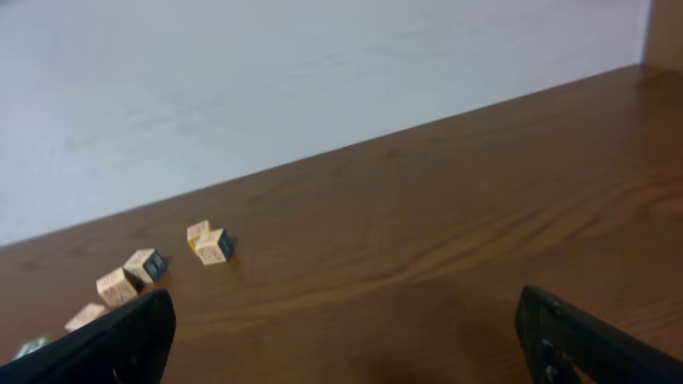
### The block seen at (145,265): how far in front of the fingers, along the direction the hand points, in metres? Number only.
0.266

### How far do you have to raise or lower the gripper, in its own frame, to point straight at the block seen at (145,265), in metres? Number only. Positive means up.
-0.182

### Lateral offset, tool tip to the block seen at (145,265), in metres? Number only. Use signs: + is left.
0.234

